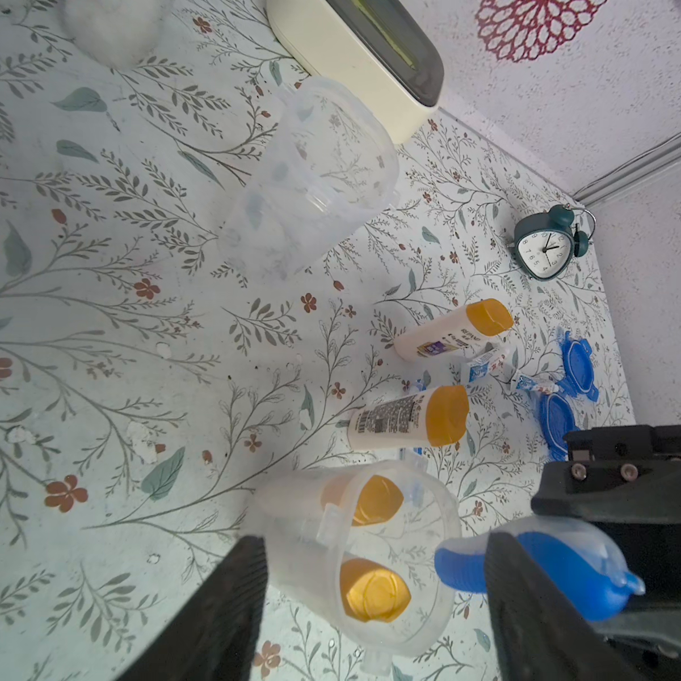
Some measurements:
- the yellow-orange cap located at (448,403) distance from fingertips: 6.5 inches.
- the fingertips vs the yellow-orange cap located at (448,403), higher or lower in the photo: Lower.
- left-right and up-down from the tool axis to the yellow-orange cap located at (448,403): Right 1.6 inches, down 2.5 inches.
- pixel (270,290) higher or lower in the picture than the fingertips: Higher.
